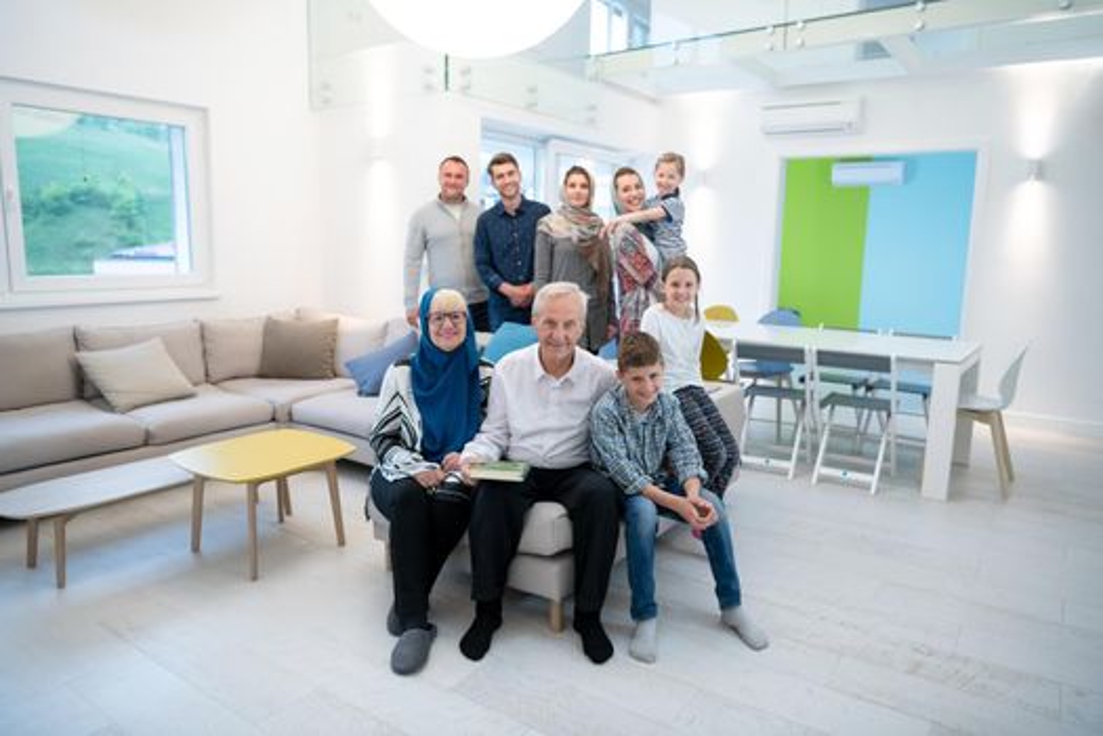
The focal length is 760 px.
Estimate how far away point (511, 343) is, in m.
3.557
